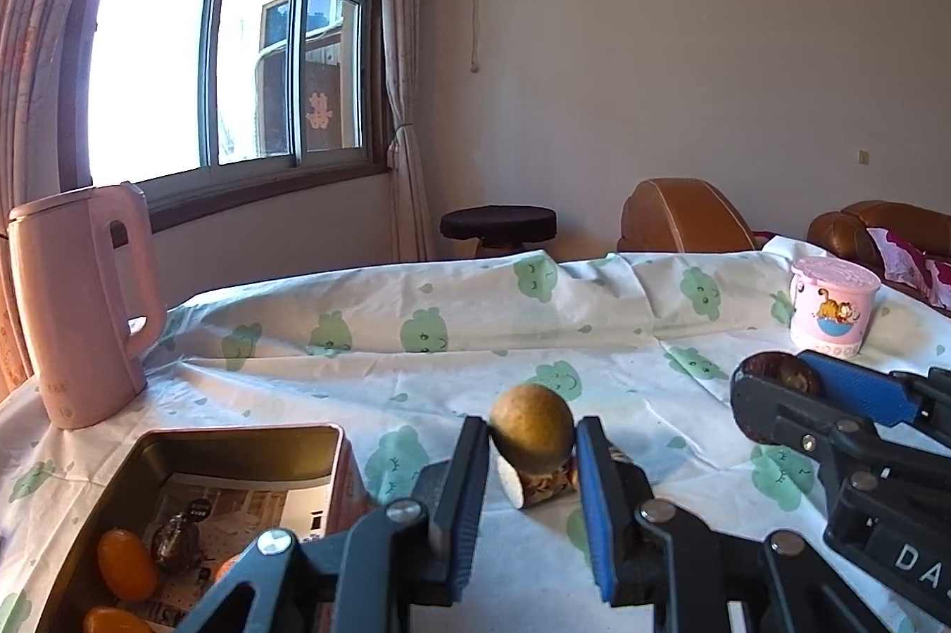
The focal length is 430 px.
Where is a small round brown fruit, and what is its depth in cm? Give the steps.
Position in the image: (529, 418)
Edge pixels: (500, 395), (566, 461)
Size in pixels = √((566 - 500)² + (461 - 395)²) = 93 px
True size ≈ 2.6 cm
Depth = focal length × true size / size in pixels = 430 × 2.6 / 93 = 12.0 cm
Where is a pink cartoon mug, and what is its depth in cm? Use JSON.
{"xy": [830, 292], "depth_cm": 33.6}
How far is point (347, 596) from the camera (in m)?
0.053
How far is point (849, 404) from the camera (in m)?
0.129
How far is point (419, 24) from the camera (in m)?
1.976
